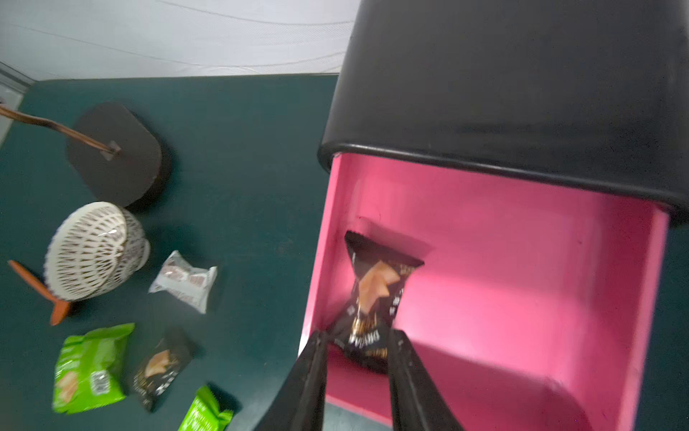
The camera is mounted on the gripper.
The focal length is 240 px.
Moving the center of a region of interest from the patterned cup over to the black chest, is the horizontal move to the left or right?
Options: right | left
Answer: right
False or true: from the camera, it is false that the black cookie is right of the black chest?
Options: false | true
Answer: true
Were the photo printed and hung upside down on a wall, which of the black cookie or the black chest would be seen nearer the ceiling?
Options: the black chest | the black cookie
Answer: the black cookie
In a NumPy image array indexed as img[row, col] with row 0 at the top, is the row index of the black chest smaller than that of the black cookie?
Options: yes | no
Answer: yes
Is it false that the patterned cup sits left of the photo's centre?
Options: no | yes
Answer: no
If an ultrasonic sensor beside the lens pinged both, which echo would return first: the patterned cup or the black cookie?
Options: the patterned cup | the black cookie
Answer: the black cookie
